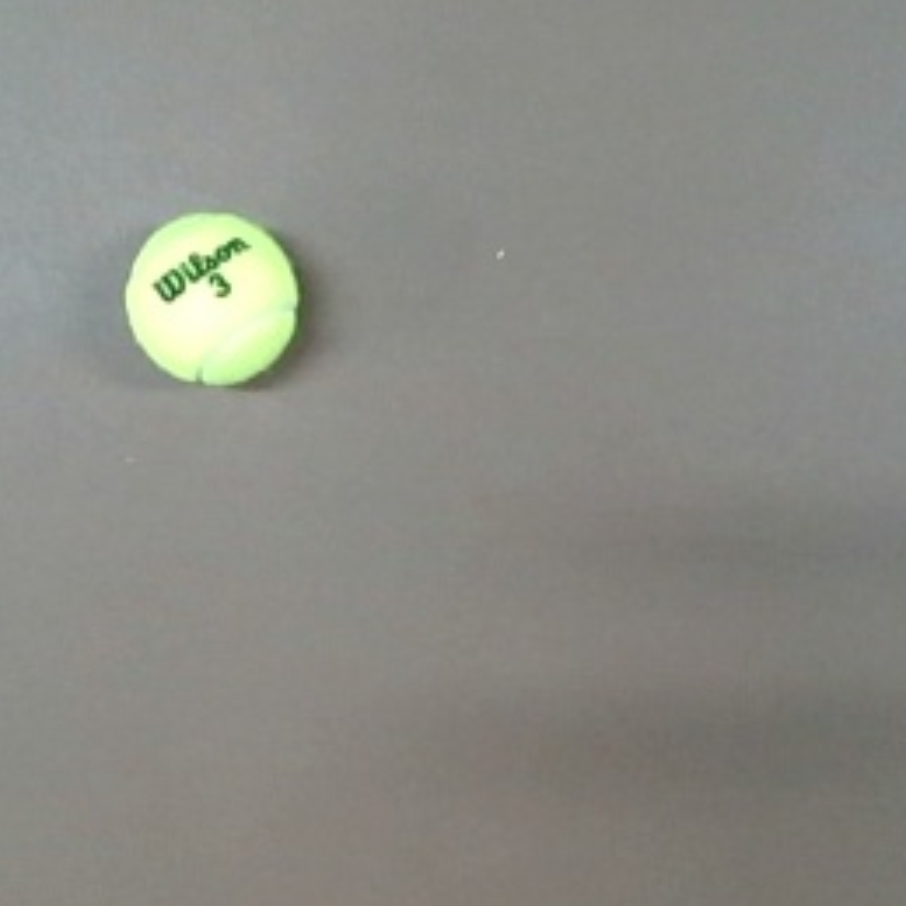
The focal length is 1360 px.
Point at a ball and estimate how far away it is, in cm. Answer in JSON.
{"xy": [211, 299], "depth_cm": 52.6}
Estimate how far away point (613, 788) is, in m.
0.625
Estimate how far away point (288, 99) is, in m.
0.572
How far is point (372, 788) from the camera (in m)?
0.624
